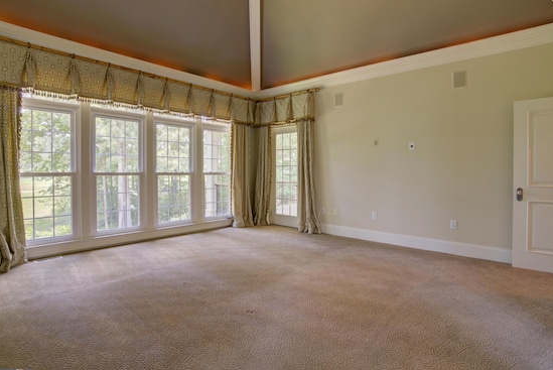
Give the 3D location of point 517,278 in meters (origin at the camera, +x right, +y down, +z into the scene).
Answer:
(2.62, 1.01, 3.11)

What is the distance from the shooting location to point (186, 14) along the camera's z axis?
4.31m

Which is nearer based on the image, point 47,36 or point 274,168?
point 47,36

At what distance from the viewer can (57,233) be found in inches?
165

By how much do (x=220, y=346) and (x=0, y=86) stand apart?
154 inches

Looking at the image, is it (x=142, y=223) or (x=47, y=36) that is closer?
(x=47, y=36)

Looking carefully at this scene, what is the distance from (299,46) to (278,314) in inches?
169

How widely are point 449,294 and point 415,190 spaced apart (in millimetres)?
1902

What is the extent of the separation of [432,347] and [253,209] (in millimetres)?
4767

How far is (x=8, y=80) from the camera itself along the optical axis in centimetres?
354

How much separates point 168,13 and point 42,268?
3.69m

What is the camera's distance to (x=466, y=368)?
5.77ft

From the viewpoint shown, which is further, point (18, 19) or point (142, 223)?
point (142, 223)

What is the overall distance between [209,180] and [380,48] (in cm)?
390

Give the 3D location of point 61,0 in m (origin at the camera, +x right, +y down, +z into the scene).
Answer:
(-2.61, -2.25, 3.61)

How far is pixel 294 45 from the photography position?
16.4 feet

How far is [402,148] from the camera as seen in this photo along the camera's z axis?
4440 millimetres

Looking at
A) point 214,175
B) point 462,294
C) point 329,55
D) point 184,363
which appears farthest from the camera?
point 214,175

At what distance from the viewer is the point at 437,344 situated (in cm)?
200

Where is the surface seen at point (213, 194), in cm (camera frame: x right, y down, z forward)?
(-128, 18, 603)

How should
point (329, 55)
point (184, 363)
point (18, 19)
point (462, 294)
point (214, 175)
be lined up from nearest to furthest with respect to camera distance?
1. point (184, 363)
2. point (462, 294)
3. point (18, 19)
4. point (329, 55)
5. point (214, 175)

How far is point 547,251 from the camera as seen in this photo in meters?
3.26

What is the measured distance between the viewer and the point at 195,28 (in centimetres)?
456
